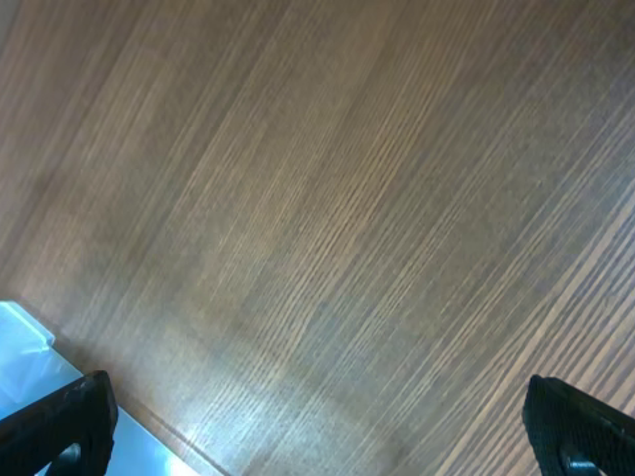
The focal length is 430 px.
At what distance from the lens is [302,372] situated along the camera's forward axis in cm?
29.7

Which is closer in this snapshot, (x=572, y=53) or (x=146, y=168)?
(x=572, y=53)

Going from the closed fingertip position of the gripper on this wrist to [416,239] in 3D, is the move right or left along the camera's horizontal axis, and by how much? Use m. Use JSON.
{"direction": "right", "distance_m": 0.060}

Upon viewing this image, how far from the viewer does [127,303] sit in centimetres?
35.0

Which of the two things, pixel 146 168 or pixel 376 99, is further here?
pixel 146 168

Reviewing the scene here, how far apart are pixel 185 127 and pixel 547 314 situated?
0.923 ft

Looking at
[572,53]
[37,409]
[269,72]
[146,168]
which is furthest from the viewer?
[146,168]

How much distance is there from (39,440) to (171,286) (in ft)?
0.896

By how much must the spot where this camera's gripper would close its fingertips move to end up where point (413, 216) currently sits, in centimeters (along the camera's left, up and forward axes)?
(-5.9, 4.8, 17.7)

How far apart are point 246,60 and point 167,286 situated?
18.1 centimetres

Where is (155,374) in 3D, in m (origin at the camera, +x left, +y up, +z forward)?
(0.127, -0.107, 0.340)

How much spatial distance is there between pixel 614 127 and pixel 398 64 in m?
0.132

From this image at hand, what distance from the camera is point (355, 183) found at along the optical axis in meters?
0.285

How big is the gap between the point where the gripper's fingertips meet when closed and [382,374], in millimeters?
195

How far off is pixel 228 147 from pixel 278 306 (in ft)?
0.400

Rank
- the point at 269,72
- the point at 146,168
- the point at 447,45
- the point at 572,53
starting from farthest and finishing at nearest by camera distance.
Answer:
the point at 146,168 → the point at 269,72 → the point at 447,45 → the point at 572,53

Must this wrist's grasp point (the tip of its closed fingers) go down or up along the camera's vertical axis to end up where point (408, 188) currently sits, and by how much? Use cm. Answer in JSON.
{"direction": "up", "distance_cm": 6.6}

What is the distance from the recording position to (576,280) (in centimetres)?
24.0

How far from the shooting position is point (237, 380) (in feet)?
1.032

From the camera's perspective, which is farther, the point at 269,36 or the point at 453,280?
the point at 269,36

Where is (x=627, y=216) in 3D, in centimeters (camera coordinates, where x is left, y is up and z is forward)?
(-17.3, 1.2, 23.1)

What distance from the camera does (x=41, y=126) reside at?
38.4cm

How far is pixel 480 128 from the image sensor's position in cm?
25.8

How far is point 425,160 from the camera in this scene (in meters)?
0.270

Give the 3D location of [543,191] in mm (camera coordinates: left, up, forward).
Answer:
(-132, 28, 246)

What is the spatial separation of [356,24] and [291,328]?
0.212 m

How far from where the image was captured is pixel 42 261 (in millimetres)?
383
